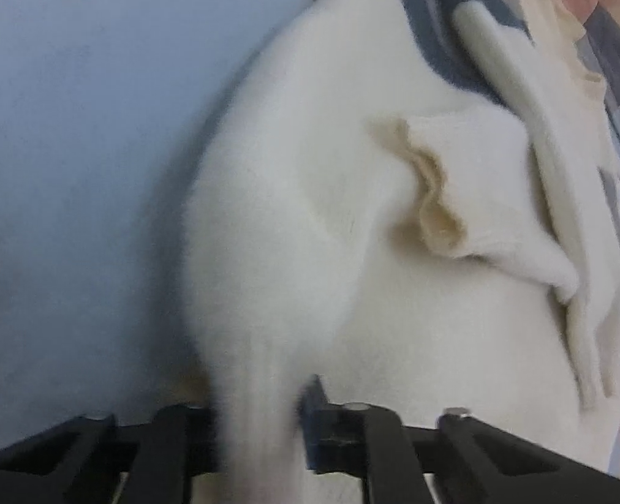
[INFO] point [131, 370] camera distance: 13.8 cm
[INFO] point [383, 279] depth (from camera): 18.2 cm
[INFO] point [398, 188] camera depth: 19.0 cm
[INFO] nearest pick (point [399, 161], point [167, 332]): Point [167, 332]
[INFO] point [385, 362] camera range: 17.5 cm
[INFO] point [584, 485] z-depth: 6.1 cm
